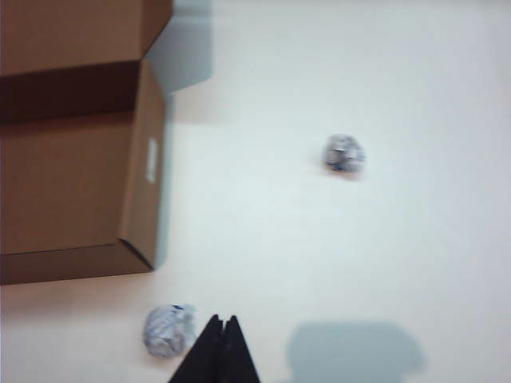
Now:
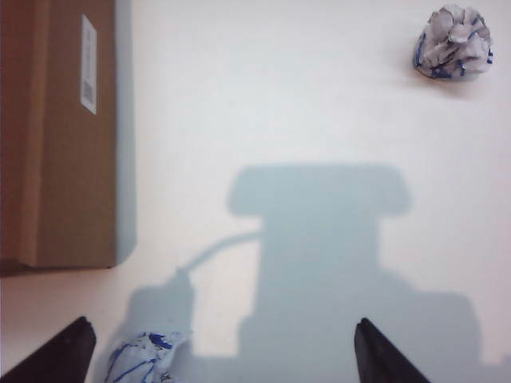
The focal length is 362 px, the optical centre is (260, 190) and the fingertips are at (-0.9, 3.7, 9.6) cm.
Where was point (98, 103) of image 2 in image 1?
[155, 179]
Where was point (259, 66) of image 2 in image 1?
[240, 163]
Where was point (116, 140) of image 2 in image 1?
[160, 201]
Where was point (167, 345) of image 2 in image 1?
[181, 308]
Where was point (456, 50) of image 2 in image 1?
[340, 154]
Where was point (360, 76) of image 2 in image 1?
[296, 169]
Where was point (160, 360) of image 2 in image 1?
[178, 313]
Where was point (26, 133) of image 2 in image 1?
[125, 185]
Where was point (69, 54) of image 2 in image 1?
[144, 153]
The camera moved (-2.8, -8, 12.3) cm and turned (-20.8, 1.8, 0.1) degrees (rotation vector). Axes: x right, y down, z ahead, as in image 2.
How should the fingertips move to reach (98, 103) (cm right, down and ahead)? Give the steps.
Same point in image 1: (155, 179)
Lens distortion: small
Corrected for the turn = (155, 179) rotated by (20.8, -1.8, -0.1) degrees = (133, 39)
Shift in y = 39 - 103 = -64 px
Pixels from centre = 39 - 190 = -151 px
Depth = (focal length × move down - pixels from centre × move ahead) / shift = (362 × (-8) - (-151) × 12.3) / (-64) = (-2896 - (-1857.3)) / (-64) = -1038.7 / (-64) = 16.2 cm
Right of the camera = (x - centre x) × depth / focal length = (98 - 260) × 16.2 / 362 = -7.2 cm
Down from the camera = (y - centre y) × depth / focal length = (103 - 190) × 16.2 / 362 = -3.9 cm
From the fingertips = (right, down, depth) - fingertips = (-7.2, -3.9, 16.2) - (-0.9, 3.7, 9.6) = (-6.3, -7.6, 6.6) cm
Is that point where the fingertips would close? no
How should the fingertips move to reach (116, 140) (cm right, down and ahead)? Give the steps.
Same point in image 1: (160, 201)
Lens distortion: small
Corrected for the turn = (160, 201) rotated by (20.8, -1.8, -0.1) degrees = (141, 65)
Shift in y = 65 - 140 = -75 px
Pixels from centre = 65 - 190 = -125 px
Depth = (focal length × move down - pixels from centre × move ahead) / shift = (362 × (-8) - (-125) × 12.3) / (-75) = (-2896 - (-1537.5)) / (-75) = -1358.5 / (-75) = 18.1 cm
Right of the camera = (x - centre x) × depth / focal length = (116 - 260) × 18.1 / 362 = -7.2 cm
Down from the camera = (y - centre y) × depth / focal length = (140 - 190) × 18.1 / 362 = -2.5 cm
From the fingertips = (right, down, depth) - fingertips = (-7.2, -2.5, 18.1) - (-0.9, 3.7, 9.6) = (-6.3, -6.2, 8.5) cm
Is that point where the fingertips would close? no
